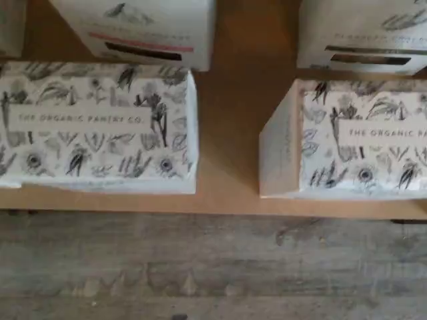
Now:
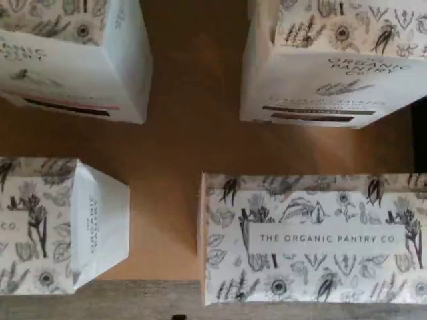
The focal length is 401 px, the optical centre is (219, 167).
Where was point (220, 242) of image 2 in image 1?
[313, 136]
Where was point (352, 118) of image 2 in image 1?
[409, 59]
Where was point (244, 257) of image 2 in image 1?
[335, 149]
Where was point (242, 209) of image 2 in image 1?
[333, 107]
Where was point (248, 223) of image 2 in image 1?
[338, 120]
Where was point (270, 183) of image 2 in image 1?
[357, 86]
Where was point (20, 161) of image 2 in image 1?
[141, 67]
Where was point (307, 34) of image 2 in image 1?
out of view
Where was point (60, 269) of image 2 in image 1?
[178, 156]
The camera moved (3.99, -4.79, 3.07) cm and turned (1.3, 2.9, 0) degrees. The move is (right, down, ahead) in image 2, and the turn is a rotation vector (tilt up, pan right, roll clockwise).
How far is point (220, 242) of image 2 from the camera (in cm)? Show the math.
Match in image 1: (313, 136)
Lens distortion: small
With the camera's turn undone = (313, 136) rotated by (-1.3, -2.9, 0) degrees = (292, 145)
Shift in y = 145 - 242 = -97 px
Pixels from centre = 145 - 167 = -22 px
Depth = (focal length * move down - pixels from centre * move ahead) / shift = (401 * (-4.79) - (-22) * 3.07) / (-97) = (-1920.79 - (-67.54)) / (-97) = -1853.25 / (-97) = 19.1 cm
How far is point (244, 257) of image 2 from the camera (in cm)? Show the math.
Match in image 1: (335, 149)
Lens distortion: small
With the camera's turn undone = (335, 149) rotated by (-1.3, -2.9, 0) degrees = (313, 158)
Shift in y = 158 - 257 = -99 px
Pixels from centre = 158 - 167 = -9 px
Depth = (focal length * move down - pixels from centre * move ahead) / shift = (401 * (-4.79) - (-9) * 3.07) / (-99) = (-1920.79 - (-27.63)) / (-99) = -1893.16 / (-99) = 19.1 cm
